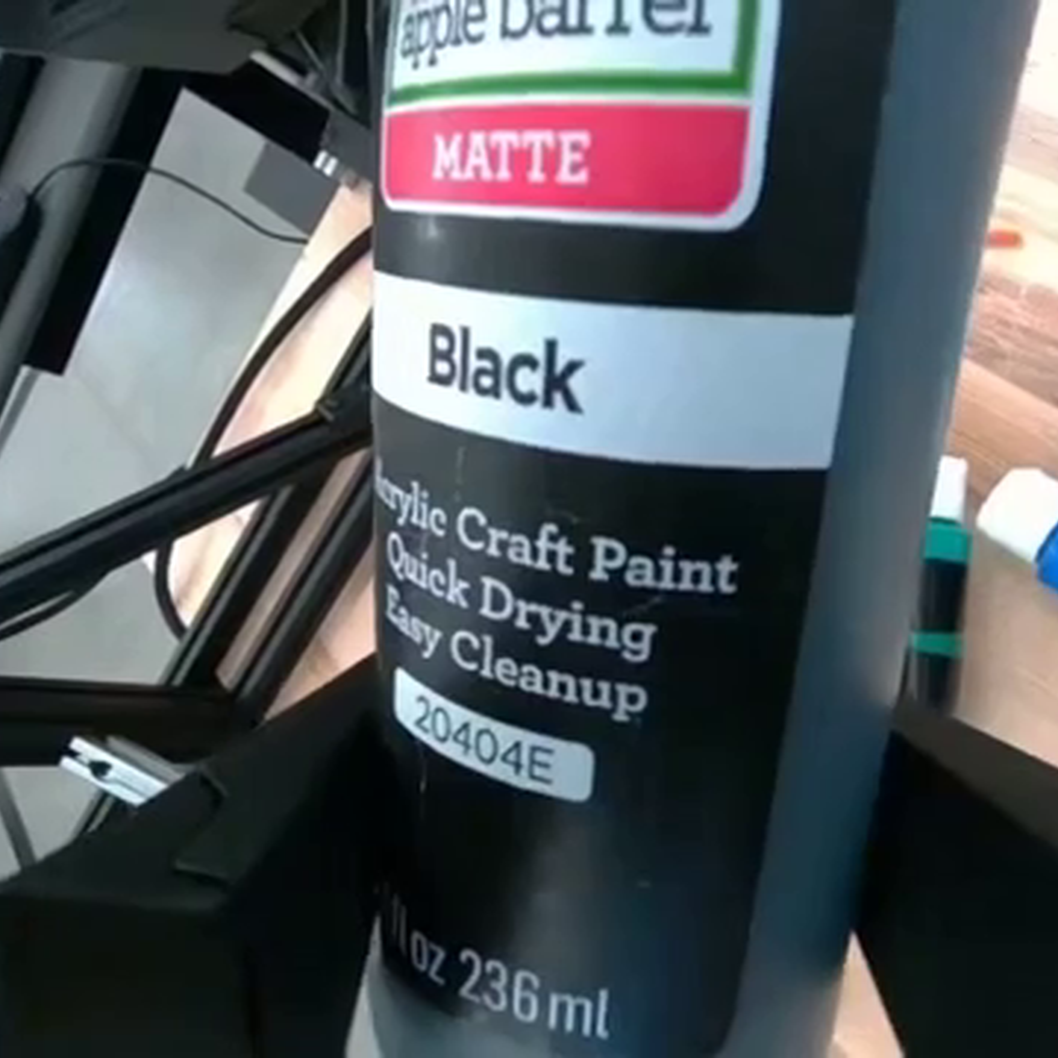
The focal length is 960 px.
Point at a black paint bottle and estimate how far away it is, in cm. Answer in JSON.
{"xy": [695, 171], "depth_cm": 5.7}
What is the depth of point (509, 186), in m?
0.06
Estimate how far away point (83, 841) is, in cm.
6.5
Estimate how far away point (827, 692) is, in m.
0.07
